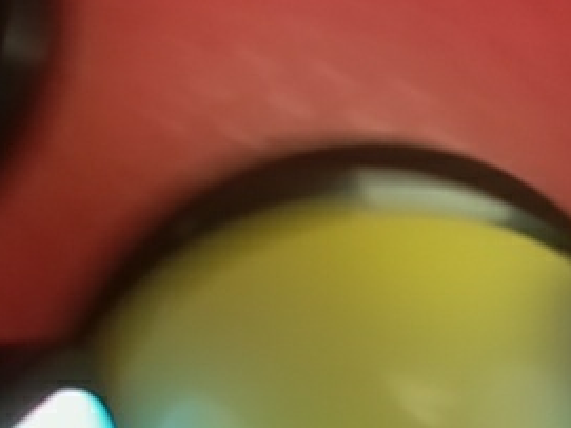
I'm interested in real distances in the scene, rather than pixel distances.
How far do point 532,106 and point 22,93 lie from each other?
0.07 meters

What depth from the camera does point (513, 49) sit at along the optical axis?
0.334ft

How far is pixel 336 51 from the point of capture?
100mm

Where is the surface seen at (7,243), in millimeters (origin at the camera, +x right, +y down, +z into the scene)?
(-37, 4, 98)

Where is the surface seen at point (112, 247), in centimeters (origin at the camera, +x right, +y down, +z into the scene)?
(-2.4, 0.5, 9.9)

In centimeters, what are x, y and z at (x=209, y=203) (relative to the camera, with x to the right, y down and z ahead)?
(-1.1, -0.1, 9.9)

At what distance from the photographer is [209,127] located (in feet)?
0.32

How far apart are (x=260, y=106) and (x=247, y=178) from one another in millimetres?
10

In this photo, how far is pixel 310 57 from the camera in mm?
100

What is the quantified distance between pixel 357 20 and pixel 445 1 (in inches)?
0.55

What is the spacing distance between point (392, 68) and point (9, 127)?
0.05 m

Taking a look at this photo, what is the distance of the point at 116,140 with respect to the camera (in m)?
0.10

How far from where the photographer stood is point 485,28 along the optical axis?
0.10 metres

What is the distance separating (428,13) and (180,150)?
1.64 inches

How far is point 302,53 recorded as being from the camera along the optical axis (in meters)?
0.10

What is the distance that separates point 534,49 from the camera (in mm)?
102

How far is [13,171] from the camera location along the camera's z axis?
0.10 m
